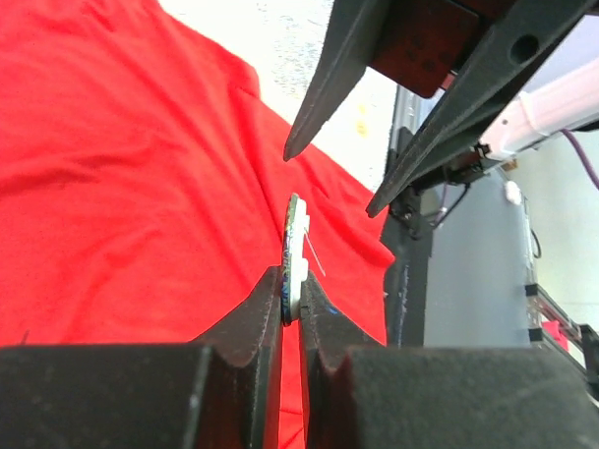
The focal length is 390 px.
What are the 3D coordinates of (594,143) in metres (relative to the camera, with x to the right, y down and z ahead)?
(1.875, -0.512, 2.455)

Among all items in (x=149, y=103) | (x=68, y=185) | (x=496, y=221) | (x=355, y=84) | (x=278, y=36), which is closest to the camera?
(x=355, y=84)

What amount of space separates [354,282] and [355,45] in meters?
0.36

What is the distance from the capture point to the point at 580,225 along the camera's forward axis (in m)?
2.25

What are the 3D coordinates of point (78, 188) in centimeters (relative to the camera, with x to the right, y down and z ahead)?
(-17.2, -2.8, 29.6)

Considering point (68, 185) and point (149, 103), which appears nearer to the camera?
point (68, 185)

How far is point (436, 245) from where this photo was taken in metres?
0.66

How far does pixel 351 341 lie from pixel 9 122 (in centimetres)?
31.6

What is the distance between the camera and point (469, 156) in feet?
1.77

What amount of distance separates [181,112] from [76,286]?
19.1 cm

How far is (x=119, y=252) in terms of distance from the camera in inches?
11.89

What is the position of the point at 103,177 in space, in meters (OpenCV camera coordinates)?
(-0.160, -0.039, 0.312)

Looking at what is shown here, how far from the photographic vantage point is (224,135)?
40.9 cm

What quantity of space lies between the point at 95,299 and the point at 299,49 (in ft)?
1.44

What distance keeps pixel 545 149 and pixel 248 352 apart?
3.17m

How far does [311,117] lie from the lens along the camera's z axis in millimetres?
162

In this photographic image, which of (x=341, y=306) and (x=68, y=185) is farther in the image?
(x=341, y=306)

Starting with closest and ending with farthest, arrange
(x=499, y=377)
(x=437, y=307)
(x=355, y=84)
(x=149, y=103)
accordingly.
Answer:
(x=499, y=377)
(x=355, y=84)
(x=149, y=103)
(x=437, y=307)

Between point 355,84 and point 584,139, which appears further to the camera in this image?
point 584,139

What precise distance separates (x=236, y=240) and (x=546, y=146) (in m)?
2.96

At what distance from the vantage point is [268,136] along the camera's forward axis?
1.489 ft

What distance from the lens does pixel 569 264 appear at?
7.137 feet

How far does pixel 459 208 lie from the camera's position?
29.91 inches
